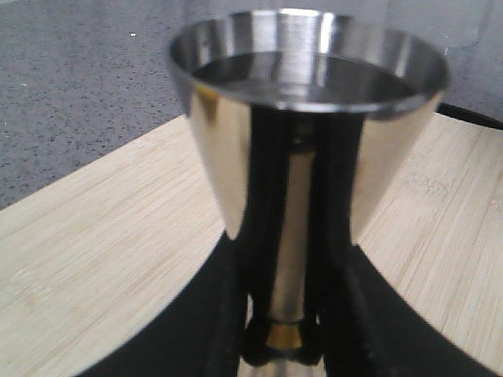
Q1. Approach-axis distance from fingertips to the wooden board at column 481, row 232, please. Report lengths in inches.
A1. 3.7

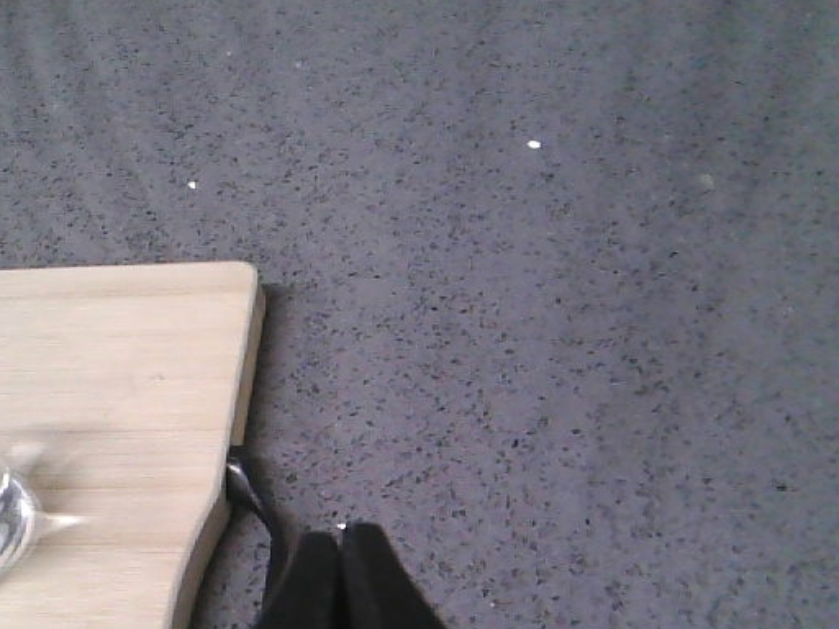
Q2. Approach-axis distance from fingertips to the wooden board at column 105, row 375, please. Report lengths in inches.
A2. 6.2

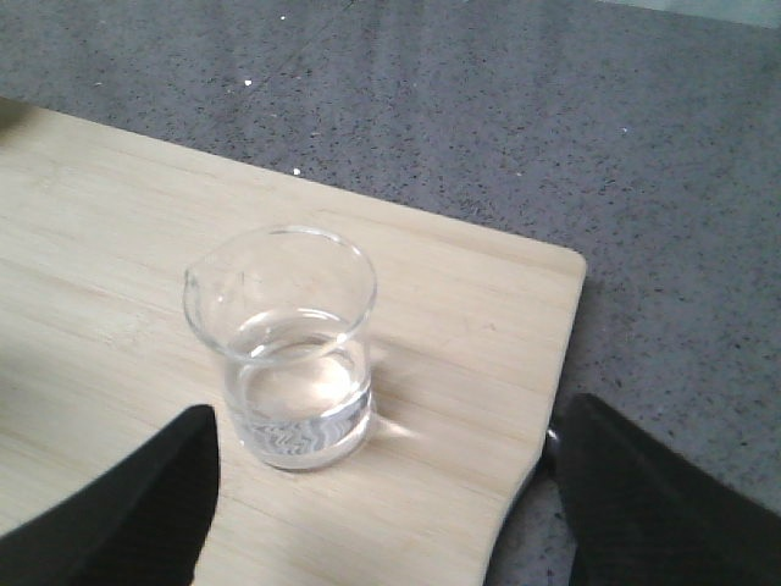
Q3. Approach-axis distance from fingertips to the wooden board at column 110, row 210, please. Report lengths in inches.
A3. 6.5

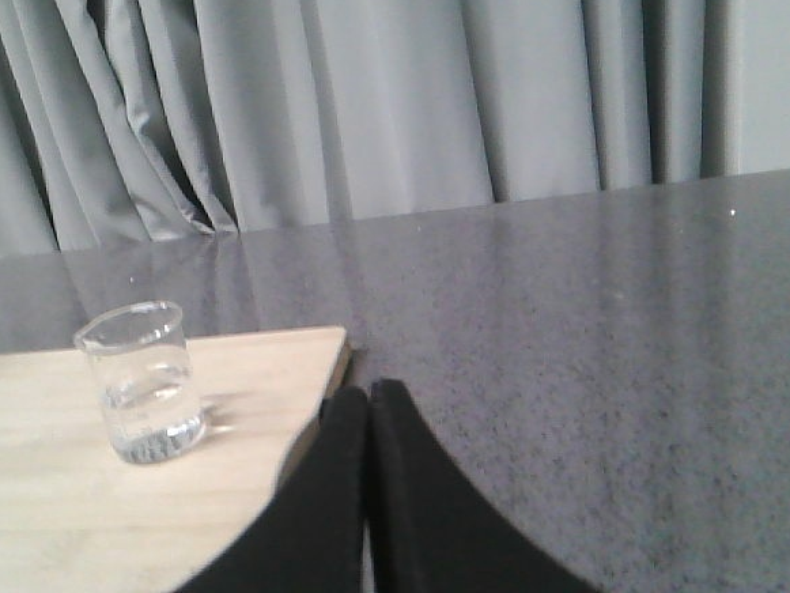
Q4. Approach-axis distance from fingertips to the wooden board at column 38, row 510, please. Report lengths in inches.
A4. 5.5

